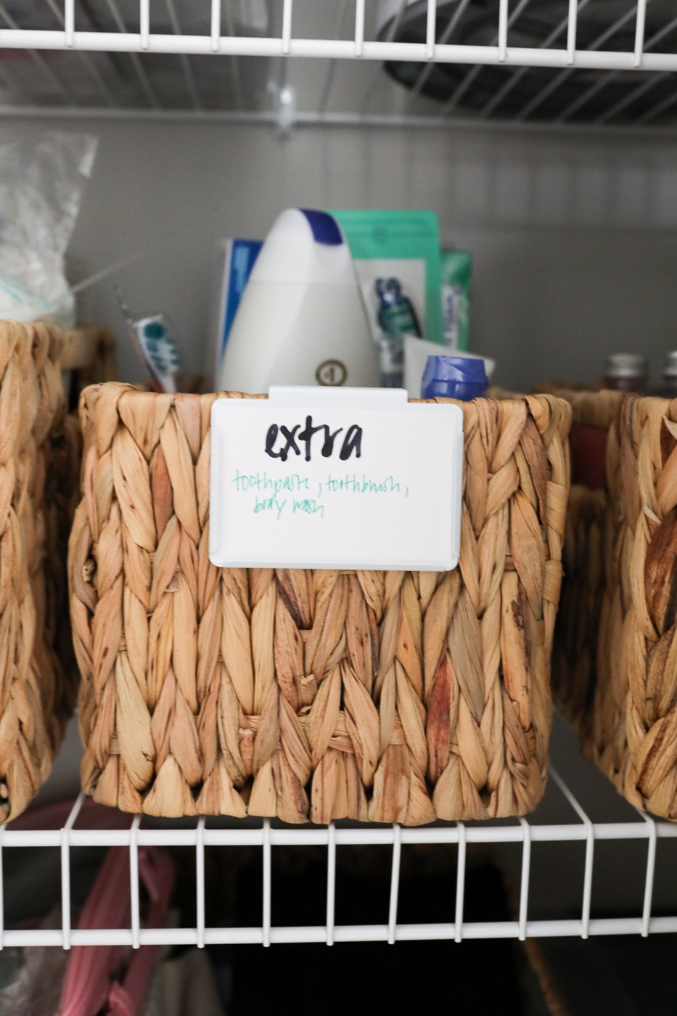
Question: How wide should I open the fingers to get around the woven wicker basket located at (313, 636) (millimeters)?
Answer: Roughly 181 mm.

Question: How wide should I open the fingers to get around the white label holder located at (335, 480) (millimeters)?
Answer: Roughly 102 mm.

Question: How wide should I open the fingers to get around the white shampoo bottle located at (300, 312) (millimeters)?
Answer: Roughly 83 mm.

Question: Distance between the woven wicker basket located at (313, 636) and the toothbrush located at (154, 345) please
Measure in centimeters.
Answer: 23 cm or so.

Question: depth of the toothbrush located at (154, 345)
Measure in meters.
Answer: It's 0.74 m away.

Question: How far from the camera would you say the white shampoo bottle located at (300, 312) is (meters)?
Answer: The white shampoo bottle located at (300, 312) sits about 0.66 m away.

